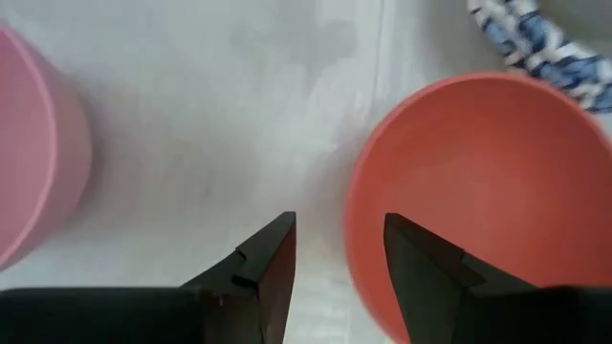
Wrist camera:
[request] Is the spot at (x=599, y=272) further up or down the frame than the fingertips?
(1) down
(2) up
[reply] (1)
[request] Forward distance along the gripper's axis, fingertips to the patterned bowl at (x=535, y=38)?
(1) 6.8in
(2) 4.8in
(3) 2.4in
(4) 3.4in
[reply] (2)
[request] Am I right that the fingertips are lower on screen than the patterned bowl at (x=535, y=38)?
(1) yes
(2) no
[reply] (1)
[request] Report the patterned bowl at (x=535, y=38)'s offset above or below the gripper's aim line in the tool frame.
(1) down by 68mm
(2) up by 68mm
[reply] (2)
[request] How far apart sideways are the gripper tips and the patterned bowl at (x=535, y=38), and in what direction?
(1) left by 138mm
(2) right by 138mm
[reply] (2)
